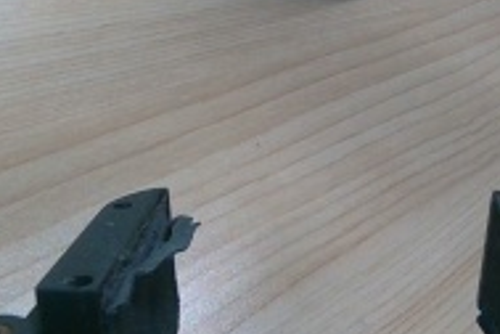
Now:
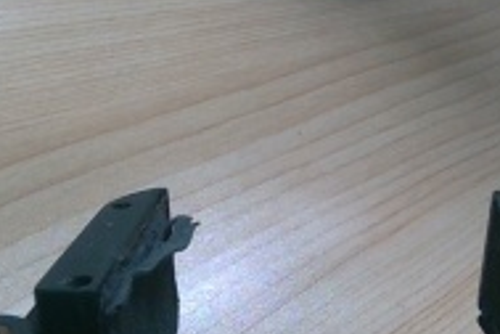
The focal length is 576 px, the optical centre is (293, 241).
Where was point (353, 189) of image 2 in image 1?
[313, 201]
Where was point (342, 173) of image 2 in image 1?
[302, 185]
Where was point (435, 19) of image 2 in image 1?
[404, 20]
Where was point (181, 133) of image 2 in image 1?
[131, 150]
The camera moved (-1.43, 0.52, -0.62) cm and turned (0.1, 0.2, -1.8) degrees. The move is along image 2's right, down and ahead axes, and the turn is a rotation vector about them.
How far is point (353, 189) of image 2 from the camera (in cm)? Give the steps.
In image 1: (313, 201)
Lens distortion: small
Corrected for the turn = (313, 201) rotated by (-0.1, -0.2, 1.8) degrees = (312, 203)
Disparity in x = 312 - 353 = -41 px
Pixels from centre = 312 - 293 = 19 px
Depth = (focal length × move right - pixels from centre × move ahead) / disparity = (576 × (-1.43) - 19 × (-0.62)) / (-41) = (-823.68 - (-11.78)) / (-41) = -811.9 / (-41) = 19.8 cm
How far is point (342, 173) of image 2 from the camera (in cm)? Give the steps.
In image 1: (302, 185)
Lens distortion: small
Corrected for the turn = (302, 185) rotated by (-0.1, -0.2, 1.8) degrees = (302, 186)
Disparity in x = 302 - 342 = -40 px
Pixels from centre = 302 - 293 = 9 px
Depth = (focal length × move right - pixels from centre × move ahead) / disparity = (576 × (-1.43) - 9 × (-0.62)) / (-40) = (-823.68 - (-5.58)) / (-40) = -818.1 / (-40) = 20.5 cm
